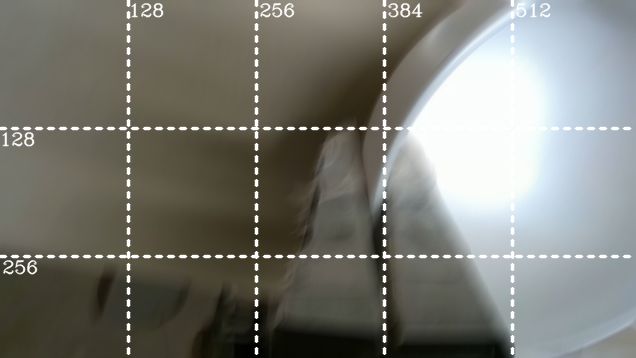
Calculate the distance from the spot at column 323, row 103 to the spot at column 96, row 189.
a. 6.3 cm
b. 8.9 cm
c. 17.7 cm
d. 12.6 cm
b.
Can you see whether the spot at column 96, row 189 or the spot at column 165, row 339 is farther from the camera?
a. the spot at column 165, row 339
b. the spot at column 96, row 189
a.
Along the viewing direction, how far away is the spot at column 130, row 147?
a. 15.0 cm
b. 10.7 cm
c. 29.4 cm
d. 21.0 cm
a.
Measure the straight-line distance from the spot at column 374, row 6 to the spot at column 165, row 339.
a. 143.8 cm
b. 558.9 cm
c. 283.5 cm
a.
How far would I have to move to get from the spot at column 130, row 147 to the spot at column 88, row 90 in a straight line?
2.3 cm
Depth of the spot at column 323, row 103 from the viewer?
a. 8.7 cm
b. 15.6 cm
b.
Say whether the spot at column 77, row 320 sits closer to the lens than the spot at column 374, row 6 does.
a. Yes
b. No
b.
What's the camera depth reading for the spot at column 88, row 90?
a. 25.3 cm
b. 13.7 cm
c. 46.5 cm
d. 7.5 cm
b.
